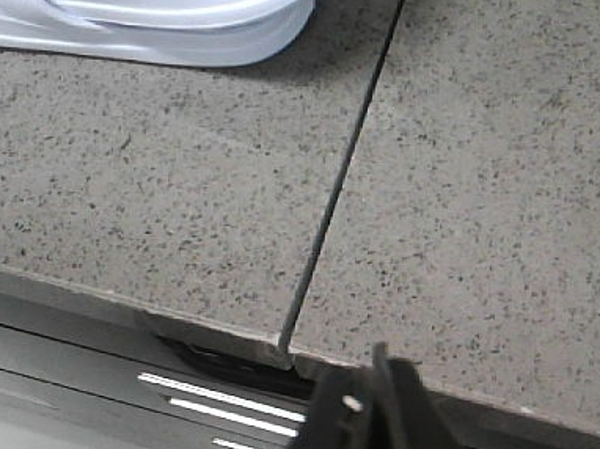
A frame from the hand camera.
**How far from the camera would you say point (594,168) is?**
~33.0 centimetres

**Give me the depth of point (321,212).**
~33.7 centimetres

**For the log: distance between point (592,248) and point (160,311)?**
~18.1 centimetres

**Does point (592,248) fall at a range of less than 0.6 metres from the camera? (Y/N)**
Y

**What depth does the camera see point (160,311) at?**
~32.6 centimetres

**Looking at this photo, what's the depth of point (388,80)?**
~36.4 centimetres

